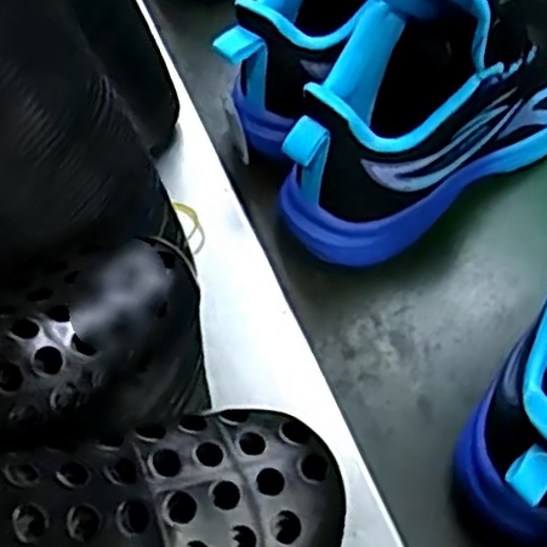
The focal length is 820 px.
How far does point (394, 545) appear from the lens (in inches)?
15.70

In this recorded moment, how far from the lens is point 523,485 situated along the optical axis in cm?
32.5

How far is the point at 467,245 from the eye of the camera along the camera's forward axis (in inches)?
20.21

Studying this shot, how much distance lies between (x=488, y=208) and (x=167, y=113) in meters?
0.214

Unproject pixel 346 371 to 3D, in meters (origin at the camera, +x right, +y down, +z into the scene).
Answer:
(0.041, 0.056, 0.464)

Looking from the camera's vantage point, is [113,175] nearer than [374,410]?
Yes

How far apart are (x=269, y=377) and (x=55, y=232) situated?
155 millimetres

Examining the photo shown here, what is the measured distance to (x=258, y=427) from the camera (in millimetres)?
281

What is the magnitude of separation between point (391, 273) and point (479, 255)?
5.8 cm

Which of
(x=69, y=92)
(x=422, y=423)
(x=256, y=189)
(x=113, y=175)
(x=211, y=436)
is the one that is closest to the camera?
(x=211, y=436)

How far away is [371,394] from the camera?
45.7 cm

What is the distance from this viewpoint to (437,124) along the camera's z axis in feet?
1.420

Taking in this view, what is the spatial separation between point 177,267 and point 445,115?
188 mm

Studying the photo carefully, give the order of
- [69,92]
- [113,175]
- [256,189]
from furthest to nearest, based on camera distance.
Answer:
[256,189]
[113,175]
[69,92]

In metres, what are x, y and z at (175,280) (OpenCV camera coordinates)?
(-0.038, 0.003, 0.318)

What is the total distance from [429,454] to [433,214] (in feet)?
0.480

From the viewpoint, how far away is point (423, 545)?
1.370ft

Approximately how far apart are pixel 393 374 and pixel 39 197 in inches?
9.00

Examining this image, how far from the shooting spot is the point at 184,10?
633mm

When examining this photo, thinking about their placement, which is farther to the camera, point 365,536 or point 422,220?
point 422,220

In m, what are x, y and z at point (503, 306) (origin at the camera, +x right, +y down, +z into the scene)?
(0.138, 0.020, 0.485)

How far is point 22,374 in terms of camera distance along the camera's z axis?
0.273 metres

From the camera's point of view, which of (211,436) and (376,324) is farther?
(376,324)
